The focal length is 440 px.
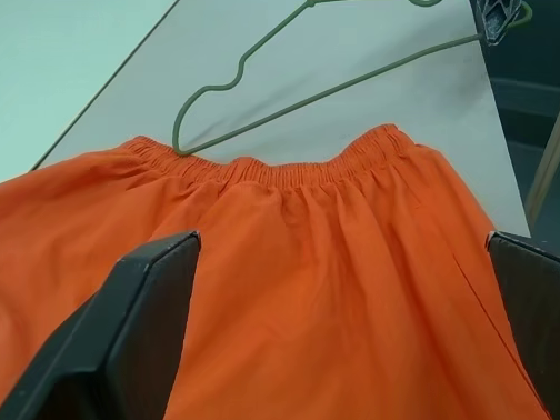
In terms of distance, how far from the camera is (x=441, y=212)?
0.255 metres

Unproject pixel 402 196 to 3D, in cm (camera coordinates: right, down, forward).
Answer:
(7.7, -0.9, 27.1)

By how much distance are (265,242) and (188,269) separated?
0.551ft

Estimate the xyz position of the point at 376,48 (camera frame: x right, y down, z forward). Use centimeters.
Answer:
(9.7, -16.2, 44.1)

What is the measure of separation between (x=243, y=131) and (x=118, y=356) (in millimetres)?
322

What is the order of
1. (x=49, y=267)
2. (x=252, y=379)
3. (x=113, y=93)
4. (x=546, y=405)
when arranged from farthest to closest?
(x=113, y=93)
(x=49, y=267)
(x=252, y=379)
(x=546, y=405)

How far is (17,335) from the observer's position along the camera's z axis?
24.5 centimetres

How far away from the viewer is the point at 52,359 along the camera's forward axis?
62 mm

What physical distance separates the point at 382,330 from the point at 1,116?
440 millimetres

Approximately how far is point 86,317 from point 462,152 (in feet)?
0.995

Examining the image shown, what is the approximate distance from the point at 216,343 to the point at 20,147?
30.2 centimetres

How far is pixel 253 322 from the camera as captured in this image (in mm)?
233

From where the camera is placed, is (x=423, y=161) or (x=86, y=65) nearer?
(x=423, y=161)

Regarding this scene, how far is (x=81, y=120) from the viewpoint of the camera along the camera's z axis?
43.0 cm

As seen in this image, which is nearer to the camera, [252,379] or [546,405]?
[546,405]

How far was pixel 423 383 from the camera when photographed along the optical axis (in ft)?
0.650

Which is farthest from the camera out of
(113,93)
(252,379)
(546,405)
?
(113,93)

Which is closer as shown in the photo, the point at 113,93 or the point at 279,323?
the point at 279,323

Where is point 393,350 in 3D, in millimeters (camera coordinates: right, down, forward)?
(55, 69, 209)

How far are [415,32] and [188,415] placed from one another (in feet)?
1.372

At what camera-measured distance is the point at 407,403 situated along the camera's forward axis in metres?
0.192

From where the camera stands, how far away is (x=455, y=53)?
1.351 ft

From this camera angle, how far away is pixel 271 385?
0.209 metres
